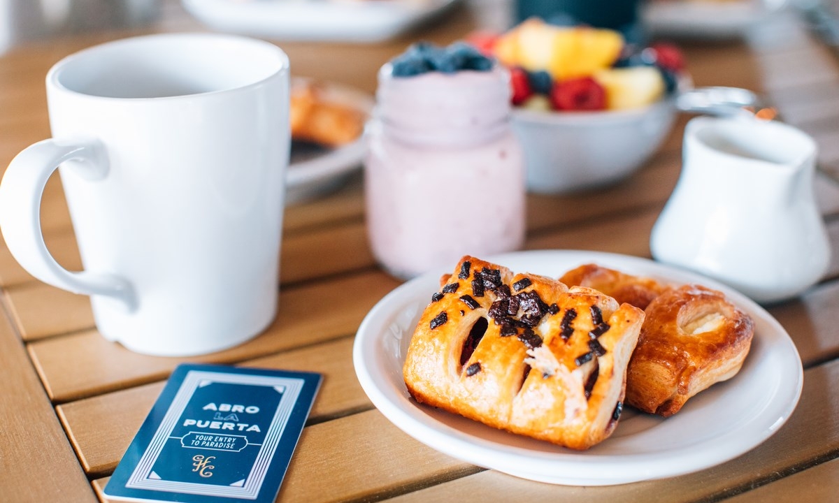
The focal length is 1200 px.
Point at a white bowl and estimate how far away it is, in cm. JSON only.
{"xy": [589, 145], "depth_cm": 63.7}
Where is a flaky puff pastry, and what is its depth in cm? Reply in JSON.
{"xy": [524, 353], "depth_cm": 44.5}
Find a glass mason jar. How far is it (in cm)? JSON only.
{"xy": [442, 169], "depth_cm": 55.4}
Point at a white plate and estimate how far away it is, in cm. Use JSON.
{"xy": [635, 432], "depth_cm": 45.7}
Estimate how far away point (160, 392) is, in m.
0.50
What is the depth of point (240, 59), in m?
0.53
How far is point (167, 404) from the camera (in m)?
0.49
